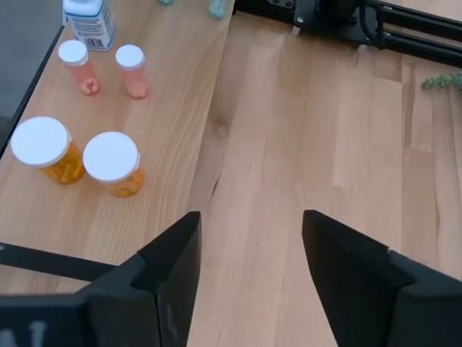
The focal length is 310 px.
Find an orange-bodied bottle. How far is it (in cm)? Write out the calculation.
Location: (72, 52)
Edges: (68, 41), (90, 95)
Span in pixels = √((90 − 68)² + (95 − 41)²) = 58 px
Actual span ≈ 6.0 cm
Distance from the camera = focal length × actual span / span in pixels = 310 × 6.0 / 58 = 32.1 cm
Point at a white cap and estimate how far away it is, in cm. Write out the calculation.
Location: (111, 157)
Edges: (85, 169), (134, 144)
Span in pixels = √((134 − 85)² + (169 − 144)²) = 55 px
Actual span ≈ 4.5 cm
Distance from the camera = focal length × actual span / span in pixels = 310 × 4.5 / 55 = 25.4 cm
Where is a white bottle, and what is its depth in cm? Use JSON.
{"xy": [89, 18], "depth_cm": 32.4}
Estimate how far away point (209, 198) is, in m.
0.38
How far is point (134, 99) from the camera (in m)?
0.36
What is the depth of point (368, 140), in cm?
42.9
